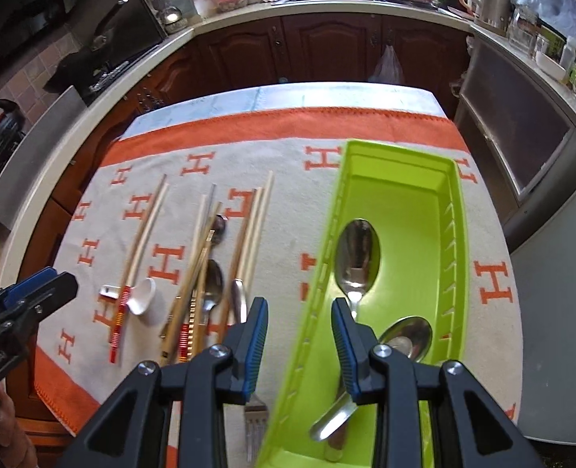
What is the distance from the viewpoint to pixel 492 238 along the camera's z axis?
197 millimetres

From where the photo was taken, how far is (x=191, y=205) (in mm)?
281

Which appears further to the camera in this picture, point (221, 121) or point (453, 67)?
point (453, 67)

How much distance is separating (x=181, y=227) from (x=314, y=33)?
87.0 centimetres

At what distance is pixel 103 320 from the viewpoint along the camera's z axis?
0.224 metres

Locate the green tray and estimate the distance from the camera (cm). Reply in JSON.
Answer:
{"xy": [457, 221], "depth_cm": 17.7}

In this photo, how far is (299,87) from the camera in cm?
39.5

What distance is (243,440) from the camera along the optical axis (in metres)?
0.149

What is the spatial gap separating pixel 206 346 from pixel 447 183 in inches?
11.14

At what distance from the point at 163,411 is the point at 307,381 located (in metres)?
0.139

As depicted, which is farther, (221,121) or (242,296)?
(221,121)

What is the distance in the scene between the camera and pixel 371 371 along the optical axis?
69 millimetres

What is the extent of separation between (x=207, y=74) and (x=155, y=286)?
99.9 cm

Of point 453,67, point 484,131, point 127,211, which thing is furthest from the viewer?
point 453,67

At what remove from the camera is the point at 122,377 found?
187mm

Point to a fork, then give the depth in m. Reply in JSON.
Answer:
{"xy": [254, 417], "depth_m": 0.158}

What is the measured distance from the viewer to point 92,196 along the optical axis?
349 millimetres

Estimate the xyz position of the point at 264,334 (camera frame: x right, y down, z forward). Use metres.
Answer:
(-0.011, 0.045, 0.104)

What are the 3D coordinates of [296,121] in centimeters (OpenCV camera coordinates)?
(1.1, -16.4, 32.9)
